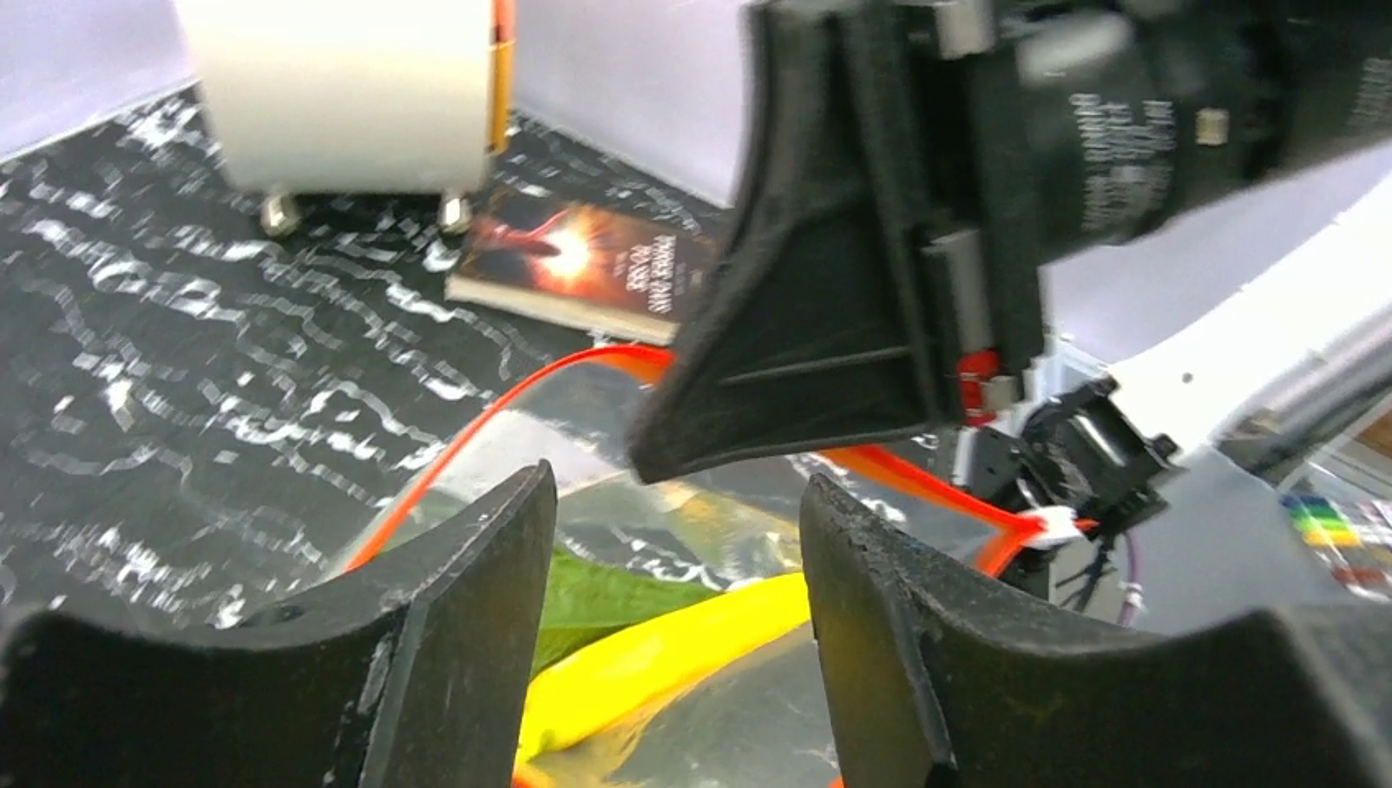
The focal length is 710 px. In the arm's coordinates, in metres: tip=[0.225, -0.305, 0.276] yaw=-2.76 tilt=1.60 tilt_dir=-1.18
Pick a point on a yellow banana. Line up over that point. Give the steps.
Yellow banana: at (659, 655)
Spot straight below the gripper: (550, 731)
Offset right in the picture ≈ 0.045 m
Offset up in the picture ≈ 0.039 m
Picture right, in the arm's axes = (cos(yaw), sin(yaw)) = (cos(-2.76), sin(-2.76)) = (-0.928, -0.372)
Picture up, in the arm's axes = (-sin(yaw), cos(yaw)) = (0.372, -0.928)
Move = offset right × picture right + offset up × picture up = 0.045 × (-0.928, -0.372) + 0.039 × (0.372, -0.928) = (-0.027, -0.053) m
Goal = tip + move = (0.225, -0.305) + (-0.027, -0.053) = (0.198, -0.358) m
Distance to move = √((-0.027)² + (-0.053)²) = 0.059 m
Lined up to begin with (within 0.02 m)? 0.059 ≥ 0.02, so no
